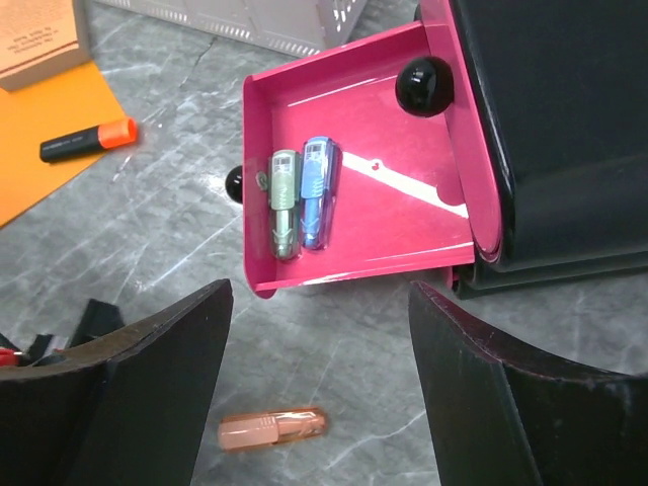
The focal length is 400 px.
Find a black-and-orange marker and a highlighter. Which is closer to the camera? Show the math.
Black-and-orange marker: at (97, 139), depth: about 39.9 cm
Highlighter: at (253, 430), depth: about 30.8 cm
Compare the depths: 30.8 < 39.9
Closer to the camera: highlighter
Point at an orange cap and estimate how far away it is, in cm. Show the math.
Pixel: (119, 132)
Endpoints: (98, 138), (137, 128)
Size in the image = sqrt((137 - 98)^2 + (138 - 128)^2) = 40 px
True size: about 3.9 cm
Distance = focal length * true size / size in the image = 400 * 3.9 / 40 = 39.0 cm
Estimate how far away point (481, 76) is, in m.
0.166
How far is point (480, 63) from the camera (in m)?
0.167
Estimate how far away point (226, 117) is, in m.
0.402
